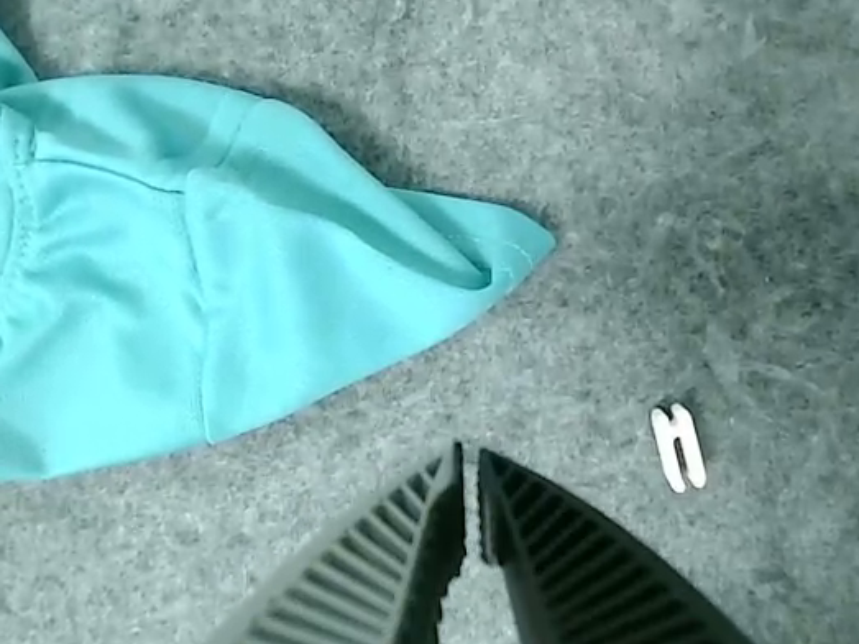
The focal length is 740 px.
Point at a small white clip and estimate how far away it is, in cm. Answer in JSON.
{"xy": [674, 446], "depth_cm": 18.5}
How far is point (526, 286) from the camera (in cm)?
18.6
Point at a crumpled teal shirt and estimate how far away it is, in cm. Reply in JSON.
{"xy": [197, 299], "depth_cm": 18.2}
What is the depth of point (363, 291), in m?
0.174
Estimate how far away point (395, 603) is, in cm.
9.2
